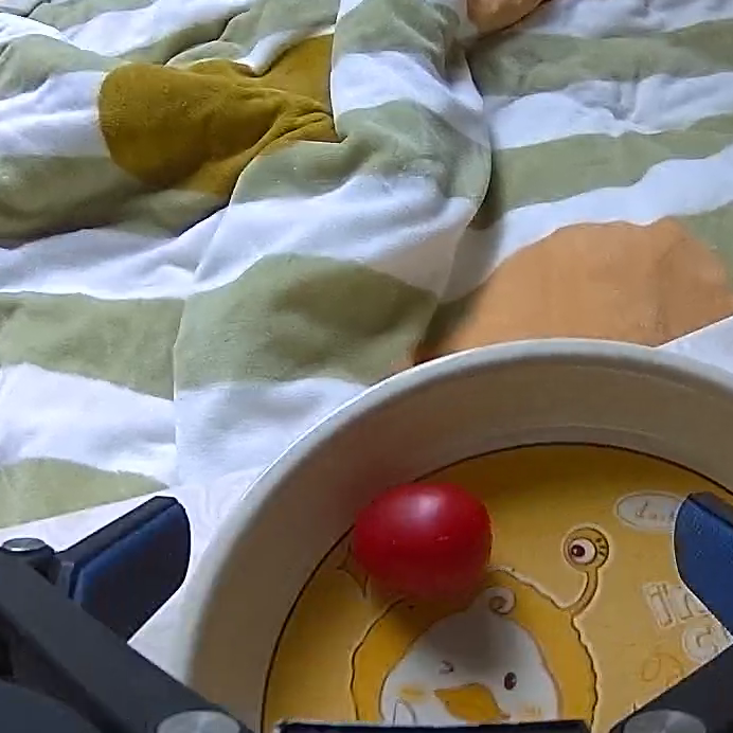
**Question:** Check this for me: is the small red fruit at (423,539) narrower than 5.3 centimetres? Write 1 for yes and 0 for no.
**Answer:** 1

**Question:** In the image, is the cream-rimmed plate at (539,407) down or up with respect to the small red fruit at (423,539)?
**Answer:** up

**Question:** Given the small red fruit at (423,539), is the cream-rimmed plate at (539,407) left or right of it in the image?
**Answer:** right

